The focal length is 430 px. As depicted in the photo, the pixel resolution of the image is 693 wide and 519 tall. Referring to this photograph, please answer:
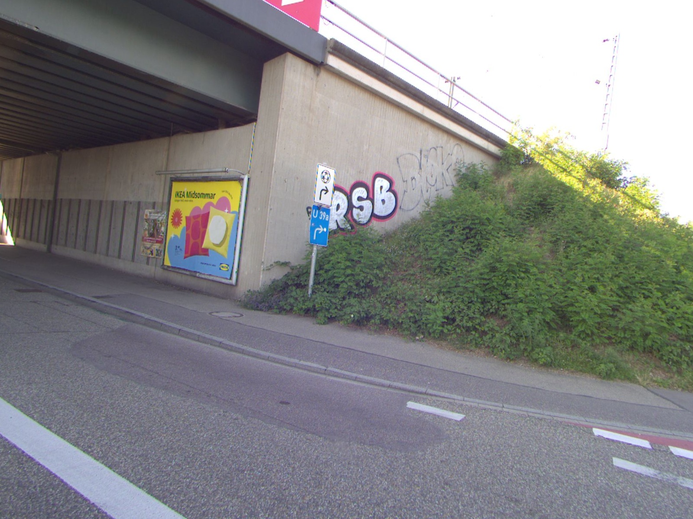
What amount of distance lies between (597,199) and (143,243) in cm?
1431

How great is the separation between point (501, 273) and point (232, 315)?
18.7 ft

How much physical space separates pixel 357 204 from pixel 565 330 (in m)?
6.56

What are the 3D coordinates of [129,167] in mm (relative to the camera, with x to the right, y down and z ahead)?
(-7657, -3138, 15843)

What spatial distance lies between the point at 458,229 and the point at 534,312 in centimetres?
297

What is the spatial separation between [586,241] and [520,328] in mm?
3730

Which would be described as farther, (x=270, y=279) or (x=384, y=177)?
(x=384, y=177)

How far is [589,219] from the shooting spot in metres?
10.4

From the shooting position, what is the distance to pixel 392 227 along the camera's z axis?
535 inches

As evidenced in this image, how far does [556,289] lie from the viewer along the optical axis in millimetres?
7878

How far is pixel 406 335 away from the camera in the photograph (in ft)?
27.1

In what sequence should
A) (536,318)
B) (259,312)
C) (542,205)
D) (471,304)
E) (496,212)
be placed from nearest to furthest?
(536,318)
(471,304)
(259,312)
(496,212)
(542,205)

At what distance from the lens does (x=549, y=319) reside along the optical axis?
7870 millimetres

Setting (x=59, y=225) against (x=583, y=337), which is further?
(x=59, y=225)

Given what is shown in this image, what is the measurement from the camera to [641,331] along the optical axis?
24.3 feet

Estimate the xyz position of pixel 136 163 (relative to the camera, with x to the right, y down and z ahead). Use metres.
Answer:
(-7.29, -3.21, 15.56)

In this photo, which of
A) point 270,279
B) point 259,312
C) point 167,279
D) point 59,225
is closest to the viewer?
point 259,312

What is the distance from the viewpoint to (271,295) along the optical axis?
1058 centimetres

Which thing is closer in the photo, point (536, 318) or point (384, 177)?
point (536, 318)

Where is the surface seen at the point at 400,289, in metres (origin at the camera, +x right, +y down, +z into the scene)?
(1.18, 0.62, 9.12)

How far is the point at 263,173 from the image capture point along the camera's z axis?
35.7 ft

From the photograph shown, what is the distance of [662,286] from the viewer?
8.97 m

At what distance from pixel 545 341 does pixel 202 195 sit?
382 inches
